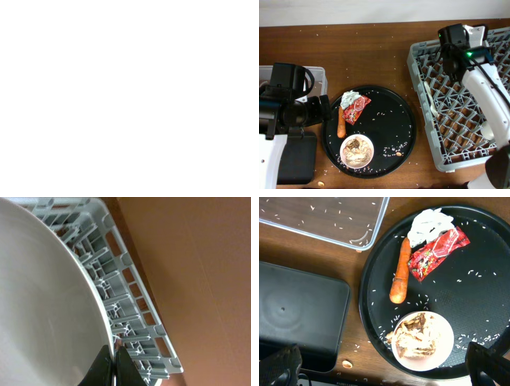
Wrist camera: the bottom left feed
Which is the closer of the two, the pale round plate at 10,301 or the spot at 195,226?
the pale round plate at 10,301
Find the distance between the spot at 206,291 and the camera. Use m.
0.456 m or so.
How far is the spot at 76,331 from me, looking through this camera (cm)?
11.1 cm from the camera.
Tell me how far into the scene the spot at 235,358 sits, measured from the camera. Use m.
I'd estimate 0.437 m.
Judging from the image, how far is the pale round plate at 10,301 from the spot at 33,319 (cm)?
I'd say 2.1 cm.
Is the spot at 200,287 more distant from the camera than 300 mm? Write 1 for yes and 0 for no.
1
